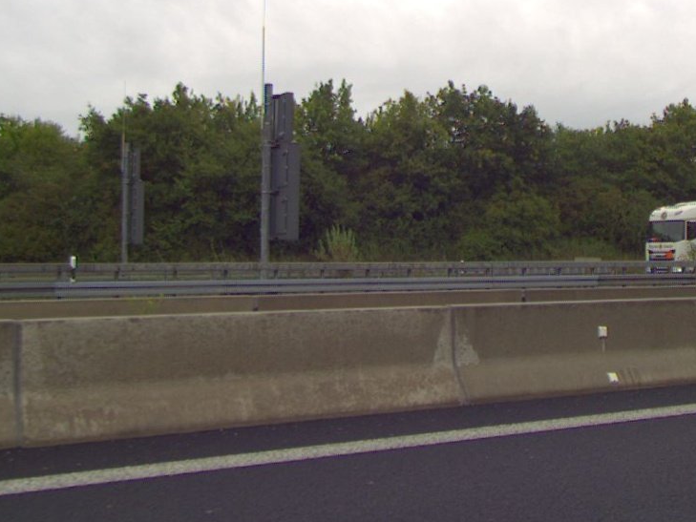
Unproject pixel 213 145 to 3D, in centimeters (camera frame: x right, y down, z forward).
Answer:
(-834, -695, 5891)

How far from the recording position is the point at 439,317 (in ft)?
26.4

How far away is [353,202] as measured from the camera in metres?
60.0

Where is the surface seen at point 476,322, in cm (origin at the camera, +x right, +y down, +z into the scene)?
(113, 51, 820)

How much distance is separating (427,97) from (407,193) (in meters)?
8.04

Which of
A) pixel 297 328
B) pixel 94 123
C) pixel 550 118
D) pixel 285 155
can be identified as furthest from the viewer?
pixel 550 118

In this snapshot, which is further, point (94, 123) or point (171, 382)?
point (94, 123)

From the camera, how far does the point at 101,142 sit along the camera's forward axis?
58.4 metres

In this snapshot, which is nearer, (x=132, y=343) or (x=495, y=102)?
(x=132, y=343)

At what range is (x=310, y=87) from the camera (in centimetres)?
6434

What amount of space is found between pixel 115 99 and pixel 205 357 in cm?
5463

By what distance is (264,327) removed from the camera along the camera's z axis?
733 centimetres

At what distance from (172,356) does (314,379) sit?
3.74 feet

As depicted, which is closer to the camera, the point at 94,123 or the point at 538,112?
the point at 94,123

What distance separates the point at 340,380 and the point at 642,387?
278cm

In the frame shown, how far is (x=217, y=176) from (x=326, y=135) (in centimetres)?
788

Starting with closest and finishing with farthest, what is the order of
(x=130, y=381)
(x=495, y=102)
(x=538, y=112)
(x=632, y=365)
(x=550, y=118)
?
(x=130, y=381), (x=632, y=365), (x=495, y=102), (x=538, y=112), (x=550, y=118)

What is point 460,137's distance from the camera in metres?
65.2

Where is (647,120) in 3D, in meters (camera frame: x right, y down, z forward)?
(23.95, -10.80, 73.49)

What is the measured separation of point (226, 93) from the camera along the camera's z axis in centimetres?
6430

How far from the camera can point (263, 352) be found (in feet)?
23.9

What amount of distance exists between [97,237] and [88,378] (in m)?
51.8

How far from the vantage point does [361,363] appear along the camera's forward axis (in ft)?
25.1
